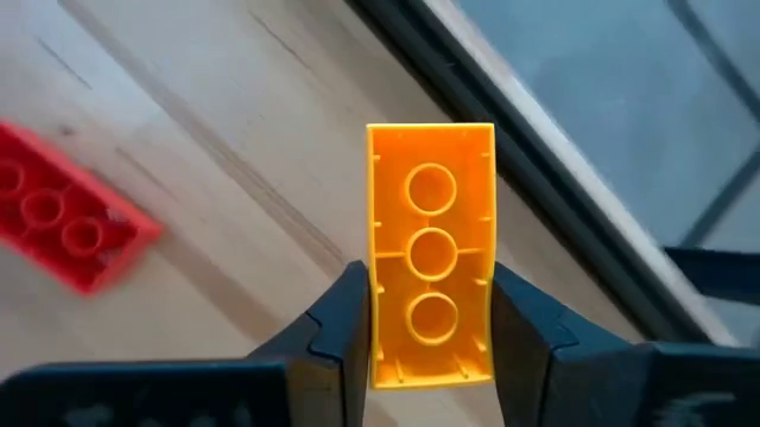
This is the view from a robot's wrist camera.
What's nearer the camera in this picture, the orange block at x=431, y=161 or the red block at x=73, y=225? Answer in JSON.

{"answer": "orange block"}

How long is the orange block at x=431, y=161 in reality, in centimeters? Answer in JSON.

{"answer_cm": 6.1}

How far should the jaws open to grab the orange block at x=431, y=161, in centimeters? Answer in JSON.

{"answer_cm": 2.9}

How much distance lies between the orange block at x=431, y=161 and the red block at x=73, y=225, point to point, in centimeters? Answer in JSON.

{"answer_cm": 13.3}

